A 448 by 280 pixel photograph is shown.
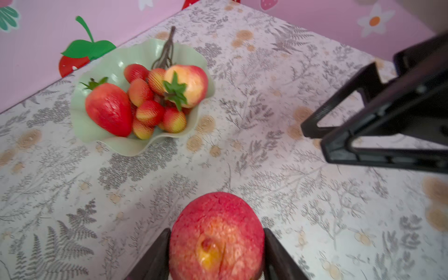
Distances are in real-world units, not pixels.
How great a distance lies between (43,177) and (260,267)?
35.9 centimetres

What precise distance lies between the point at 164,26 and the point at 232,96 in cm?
31.1

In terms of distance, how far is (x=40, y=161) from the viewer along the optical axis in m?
0.270

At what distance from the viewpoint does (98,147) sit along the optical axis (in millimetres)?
276

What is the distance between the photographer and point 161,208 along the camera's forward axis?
8.87 inches

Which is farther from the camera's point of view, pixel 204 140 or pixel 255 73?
pixel 255 73

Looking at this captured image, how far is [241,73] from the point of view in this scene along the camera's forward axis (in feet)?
1.113

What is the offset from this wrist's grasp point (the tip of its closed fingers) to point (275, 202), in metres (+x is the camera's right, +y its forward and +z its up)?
(0.081, 0.126, -0.024)

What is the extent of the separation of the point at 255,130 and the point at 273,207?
0.121 metres

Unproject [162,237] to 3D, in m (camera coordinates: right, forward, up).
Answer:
(-0.029, 0.082, -0.046)

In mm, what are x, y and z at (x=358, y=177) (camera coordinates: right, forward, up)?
(204, 228, -45)

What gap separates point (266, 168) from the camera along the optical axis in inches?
9.55

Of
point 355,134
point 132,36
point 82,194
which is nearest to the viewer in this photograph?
point 355,134

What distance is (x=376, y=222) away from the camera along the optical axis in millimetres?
203

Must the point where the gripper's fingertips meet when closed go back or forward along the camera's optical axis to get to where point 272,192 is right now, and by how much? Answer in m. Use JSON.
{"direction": "forward", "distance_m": 0.132}

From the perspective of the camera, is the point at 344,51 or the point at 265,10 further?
the point at 265,10

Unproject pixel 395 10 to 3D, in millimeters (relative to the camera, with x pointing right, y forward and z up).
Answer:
(373, 333, 266)

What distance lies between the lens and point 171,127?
0.229m

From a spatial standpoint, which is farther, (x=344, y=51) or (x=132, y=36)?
(x=132, y=36)

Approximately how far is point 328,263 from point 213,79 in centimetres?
33.6

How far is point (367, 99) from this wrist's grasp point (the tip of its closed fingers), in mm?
161

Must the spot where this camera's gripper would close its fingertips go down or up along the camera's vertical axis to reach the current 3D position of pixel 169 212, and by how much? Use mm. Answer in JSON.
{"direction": "down", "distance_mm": 38}

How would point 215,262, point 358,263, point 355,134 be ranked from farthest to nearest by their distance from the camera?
point 358,263 → point 355,134 → point 215,262

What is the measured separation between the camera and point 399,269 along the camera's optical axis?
0.181 meters

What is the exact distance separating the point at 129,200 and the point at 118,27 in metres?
0.436

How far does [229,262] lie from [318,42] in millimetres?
469

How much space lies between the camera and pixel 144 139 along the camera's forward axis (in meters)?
0.255
